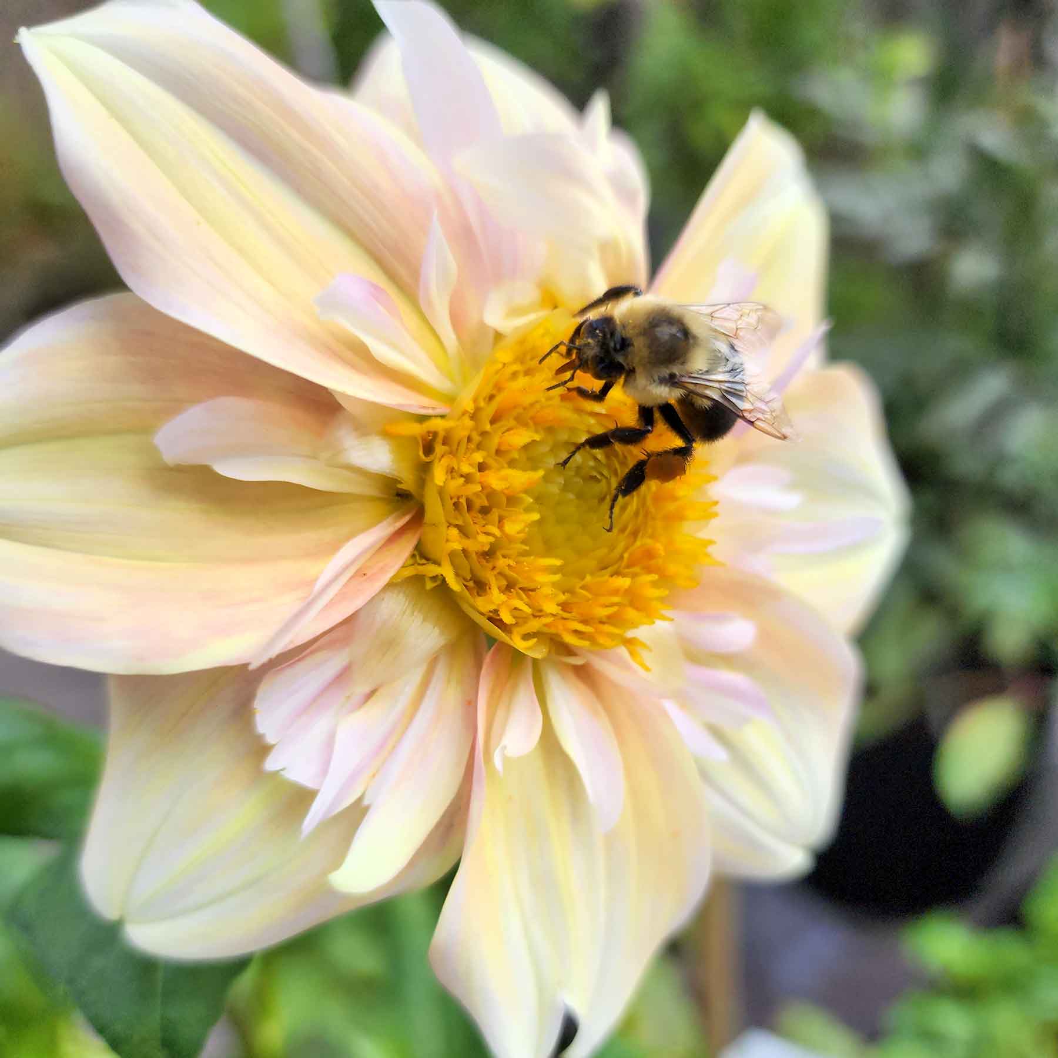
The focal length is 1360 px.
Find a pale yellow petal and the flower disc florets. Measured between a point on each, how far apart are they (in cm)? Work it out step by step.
Pale yellow petal: at (206, 219), depth ~ 7.6 cm
Flower disc florets: at (551, 508), depth ~ 8.9 cm
Offset in the image plane ~ 2.5 cm
Depth offset = 8.9 - 7.6 = 1.3 cm
Distance = sqrt(offset in the image plane**2 + depth offset**2) = sqrt(2.5**2 + 1.3**2) = 2.8 cm
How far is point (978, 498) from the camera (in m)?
0.192
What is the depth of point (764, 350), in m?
0.098
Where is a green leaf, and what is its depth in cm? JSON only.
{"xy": [982, 755], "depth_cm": 17.3}
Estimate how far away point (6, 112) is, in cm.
17.9
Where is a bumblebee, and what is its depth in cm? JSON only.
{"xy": [672, 374], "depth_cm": 9.2}
